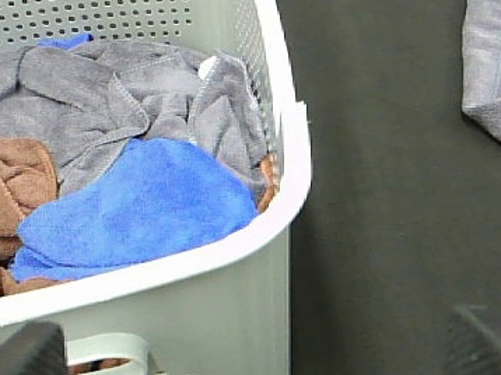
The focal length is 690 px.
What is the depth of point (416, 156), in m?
0.515
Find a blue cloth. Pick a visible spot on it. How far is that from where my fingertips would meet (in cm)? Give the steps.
Where the fingertips would meet: at (247, 363), depth ≈ 12.1 cm
Blue cloth: at (168, 199), depth ≈ 42.3 cm
Ahead = object depth − fingertip depth = 42.3 − 12.1 = 30.2 cm
Right of the fingertips ≈ -4.9 cm
Down from the fingertips ≈ -2.1 cm
Distance = √(ahead² + right² + down²) = √(30.2² + (-4.9)² + (-2.1)²) = 30.7 cm
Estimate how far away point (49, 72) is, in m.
0.495
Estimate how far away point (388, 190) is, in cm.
49.3
